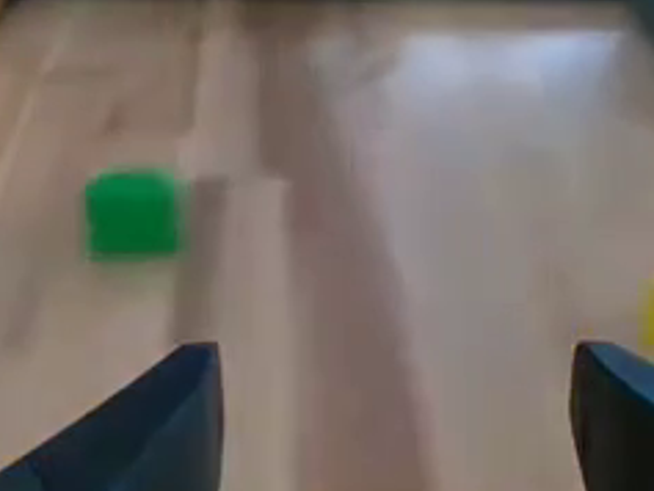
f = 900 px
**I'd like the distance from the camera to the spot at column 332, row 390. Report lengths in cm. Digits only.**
30.7

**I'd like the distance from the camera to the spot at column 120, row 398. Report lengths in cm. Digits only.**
8.9

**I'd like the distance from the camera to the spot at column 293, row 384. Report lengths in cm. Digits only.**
30.9

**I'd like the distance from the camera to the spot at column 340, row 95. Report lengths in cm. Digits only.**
47.9

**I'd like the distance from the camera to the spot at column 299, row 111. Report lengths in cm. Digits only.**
46.3

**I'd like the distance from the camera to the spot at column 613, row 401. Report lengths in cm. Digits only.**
9.4

